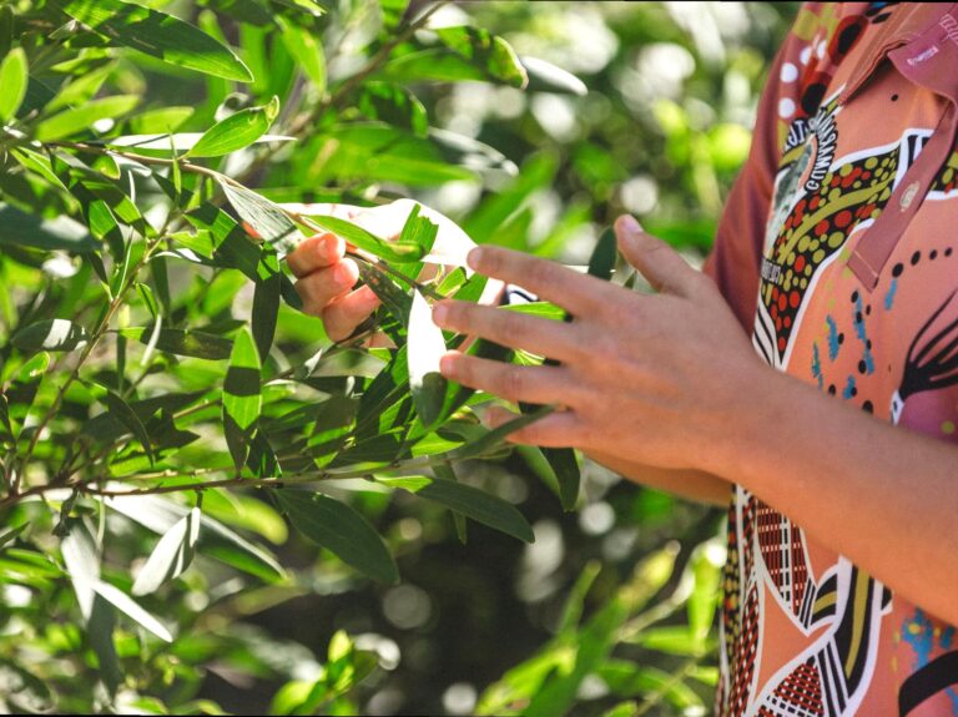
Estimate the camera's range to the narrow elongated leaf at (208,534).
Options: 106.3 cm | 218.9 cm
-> 106.3 cm
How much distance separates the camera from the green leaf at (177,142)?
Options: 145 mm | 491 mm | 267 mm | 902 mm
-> 902 mm
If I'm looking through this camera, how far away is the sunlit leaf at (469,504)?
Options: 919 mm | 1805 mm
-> 919 mm
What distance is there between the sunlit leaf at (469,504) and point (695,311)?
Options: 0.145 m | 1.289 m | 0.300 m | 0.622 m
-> 0.145 m
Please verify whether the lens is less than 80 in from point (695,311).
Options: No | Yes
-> Yes
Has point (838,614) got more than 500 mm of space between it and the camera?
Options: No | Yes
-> Yes
